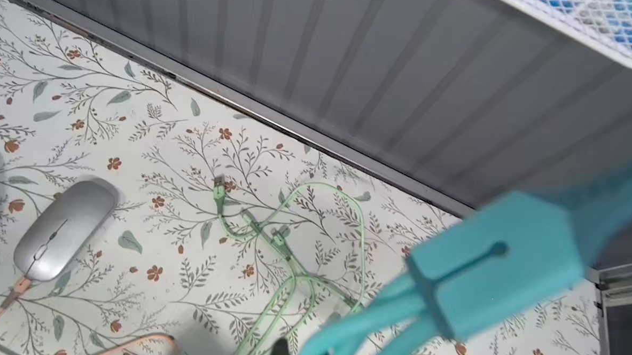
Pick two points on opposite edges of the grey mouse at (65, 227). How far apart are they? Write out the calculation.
Physical size ≈ 5.5 cm
Endpoints: (45, 210), (83, 243)
Size in pixels = √((83 − 45)² + (243 − 210)²) = 50 px
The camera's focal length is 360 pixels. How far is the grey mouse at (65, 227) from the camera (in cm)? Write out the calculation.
Depth = focal length × physical size / size in pixels = 360 × 5.5 / 50 = 39.6 cm
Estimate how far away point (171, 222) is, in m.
0.443
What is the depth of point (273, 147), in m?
0.524
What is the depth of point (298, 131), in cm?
55.6
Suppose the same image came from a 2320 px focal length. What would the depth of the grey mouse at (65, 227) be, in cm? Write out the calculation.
Depth = focal length × physical size / size in pixels = 2320 × 5.5 / 50 = 255.2 cm
